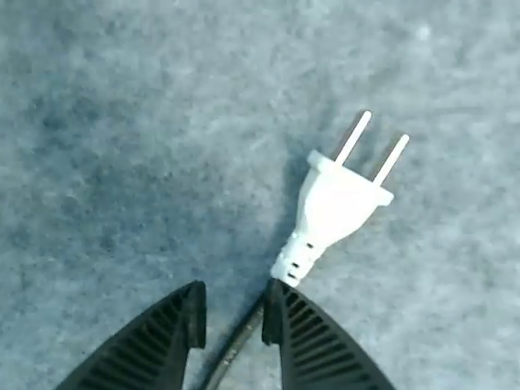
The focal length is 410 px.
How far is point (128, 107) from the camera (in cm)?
13.0
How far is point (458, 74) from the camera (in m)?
0.117
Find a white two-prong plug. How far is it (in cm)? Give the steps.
Position in the image: (335, 205)
Opposite edges: (308, 171), (358, 227)
Size in pixels = √((358 − 308)² + (227 − 171)²) = 75 px
Physical size ≈ 2.1 cm
Depth = focal length × physical size / size in pixels = 410 × 2.1 / 75 = 11.5 cm
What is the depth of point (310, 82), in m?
0.122
